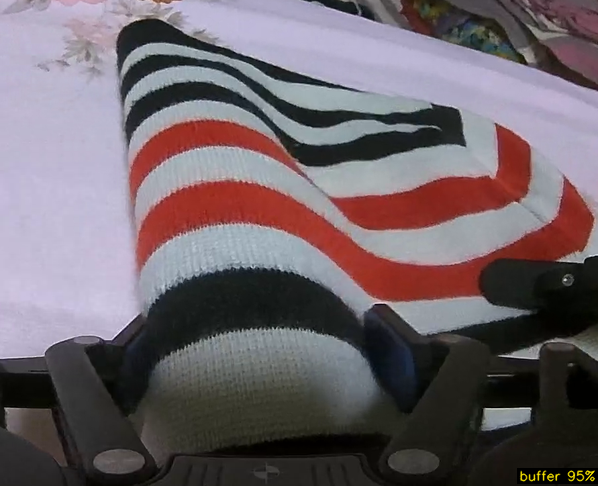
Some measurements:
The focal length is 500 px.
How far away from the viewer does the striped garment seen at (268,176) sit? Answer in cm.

15.8

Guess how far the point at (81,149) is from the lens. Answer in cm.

22.1

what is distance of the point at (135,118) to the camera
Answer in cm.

18.5

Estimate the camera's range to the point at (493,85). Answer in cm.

43.0

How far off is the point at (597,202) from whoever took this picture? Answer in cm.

36.4

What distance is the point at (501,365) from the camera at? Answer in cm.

9.6

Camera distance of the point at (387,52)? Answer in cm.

40.1

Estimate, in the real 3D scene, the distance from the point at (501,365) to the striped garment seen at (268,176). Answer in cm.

9.4

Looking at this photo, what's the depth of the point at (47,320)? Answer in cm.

16.2

